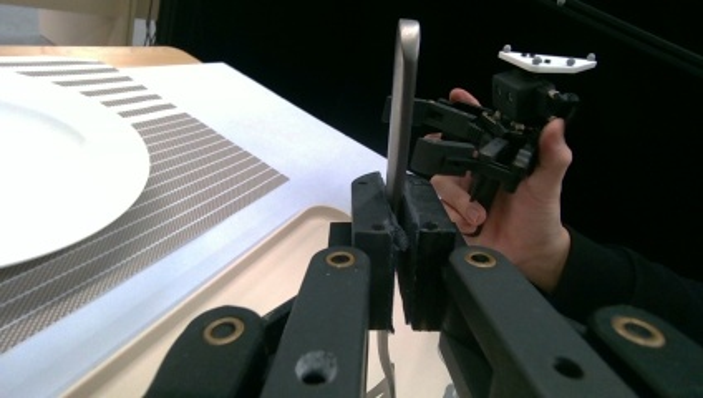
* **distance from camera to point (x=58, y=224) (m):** 0.207
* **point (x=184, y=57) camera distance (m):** 0.604
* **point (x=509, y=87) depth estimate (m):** 0.273
